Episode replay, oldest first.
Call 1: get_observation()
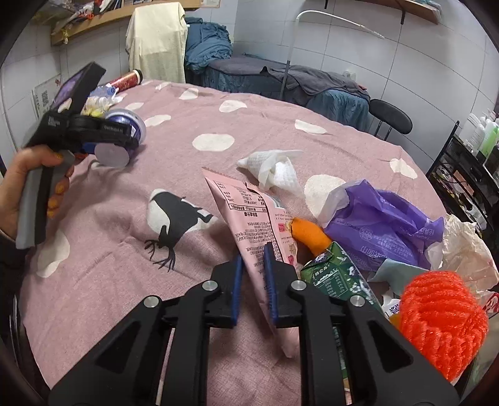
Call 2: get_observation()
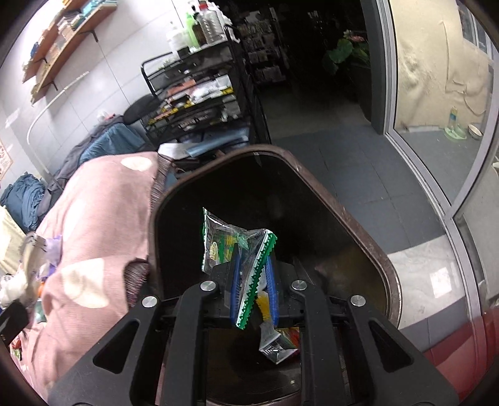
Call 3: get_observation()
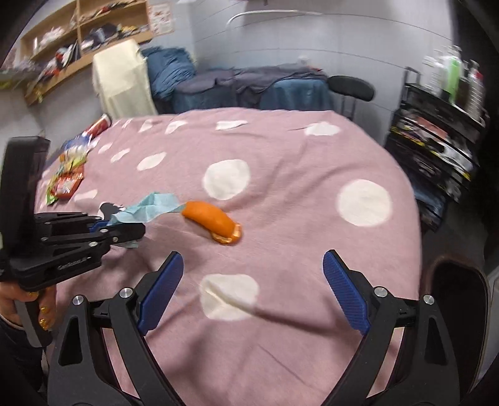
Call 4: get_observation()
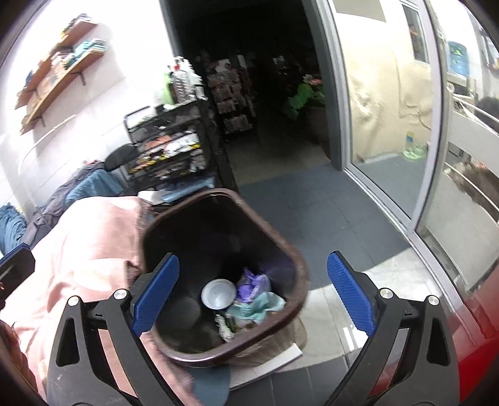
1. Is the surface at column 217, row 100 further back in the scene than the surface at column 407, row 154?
Yes.
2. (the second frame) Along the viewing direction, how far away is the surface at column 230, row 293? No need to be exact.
8 centimeters.
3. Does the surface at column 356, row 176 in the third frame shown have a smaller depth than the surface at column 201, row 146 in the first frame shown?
Yes.
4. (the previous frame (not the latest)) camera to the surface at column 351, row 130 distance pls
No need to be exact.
31 centimeters.
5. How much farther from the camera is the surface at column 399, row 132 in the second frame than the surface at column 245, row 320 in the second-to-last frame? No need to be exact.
88 centimeters.
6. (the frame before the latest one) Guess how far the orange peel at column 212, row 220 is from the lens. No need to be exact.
23 centimeters.
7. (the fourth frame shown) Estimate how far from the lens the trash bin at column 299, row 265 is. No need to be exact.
20 centimeters.
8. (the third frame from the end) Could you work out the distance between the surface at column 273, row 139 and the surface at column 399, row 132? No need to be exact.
102 centimeters.
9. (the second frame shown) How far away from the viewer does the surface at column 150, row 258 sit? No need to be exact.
19 centimeters.
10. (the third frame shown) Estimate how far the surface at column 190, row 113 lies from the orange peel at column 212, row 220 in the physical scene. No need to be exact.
45 centimeters.
